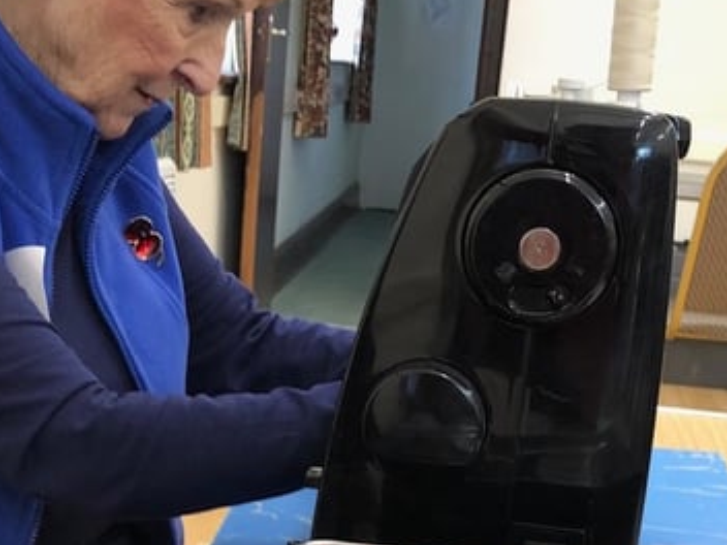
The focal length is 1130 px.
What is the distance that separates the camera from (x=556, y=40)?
3800 mm

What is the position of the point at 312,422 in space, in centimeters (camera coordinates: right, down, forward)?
(-3, 9, 67)

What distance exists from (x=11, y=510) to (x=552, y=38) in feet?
11.0

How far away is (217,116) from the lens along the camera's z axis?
342 centimetres

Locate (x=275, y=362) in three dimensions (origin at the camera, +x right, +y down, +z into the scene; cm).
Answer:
(-8, 8, 98)

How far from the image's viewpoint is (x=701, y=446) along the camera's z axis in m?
1.05

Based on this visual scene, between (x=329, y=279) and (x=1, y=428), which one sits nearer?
(x=1, y=428)

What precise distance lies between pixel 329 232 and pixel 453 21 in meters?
1.71

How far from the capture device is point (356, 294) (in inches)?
179

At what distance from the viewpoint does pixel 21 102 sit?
724mm

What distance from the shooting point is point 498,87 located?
12.4 ft

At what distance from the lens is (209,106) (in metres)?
3.17

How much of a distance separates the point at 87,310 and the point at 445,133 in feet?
1.01

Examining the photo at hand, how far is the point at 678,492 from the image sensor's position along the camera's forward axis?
3.05ft

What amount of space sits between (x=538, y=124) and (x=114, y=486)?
31 cm

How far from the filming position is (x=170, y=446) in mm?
646

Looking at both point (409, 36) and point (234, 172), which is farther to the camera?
point (409, 36)

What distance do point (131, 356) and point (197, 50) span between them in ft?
0.71

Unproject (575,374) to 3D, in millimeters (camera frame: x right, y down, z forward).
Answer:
(117, 57, 623)

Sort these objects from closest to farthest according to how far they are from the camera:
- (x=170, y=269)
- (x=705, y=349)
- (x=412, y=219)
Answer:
(x=412, y=219) < (x=170, y=269) < (x=705, y=349)

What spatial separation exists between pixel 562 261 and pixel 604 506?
0.49ft

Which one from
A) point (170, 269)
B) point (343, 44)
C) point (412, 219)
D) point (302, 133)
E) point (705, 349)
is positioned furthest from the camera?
point (343, 44)

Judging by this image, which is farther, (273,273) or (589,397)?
(273,273)
